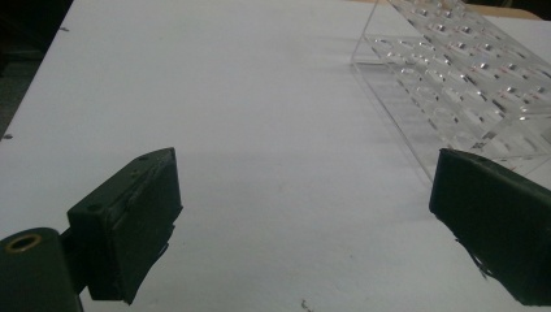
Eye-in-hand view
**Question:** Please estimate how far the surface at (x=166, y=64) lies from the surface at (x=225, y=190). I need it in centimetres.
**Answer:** 13.0 centimetres

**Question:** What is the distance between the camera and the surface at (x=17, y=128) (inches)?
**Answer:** 6.5 inches

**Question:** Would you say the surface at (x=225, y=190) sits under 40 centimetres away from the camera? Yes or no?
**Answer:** Yes

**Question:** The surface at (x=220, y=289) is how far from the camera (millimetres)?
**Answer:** 130 millimetres

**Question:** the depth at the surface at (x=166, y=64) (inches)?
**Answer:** 9.1 inches

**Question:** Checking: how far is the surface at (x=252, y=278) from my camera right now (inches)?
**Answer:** 5.3 inches

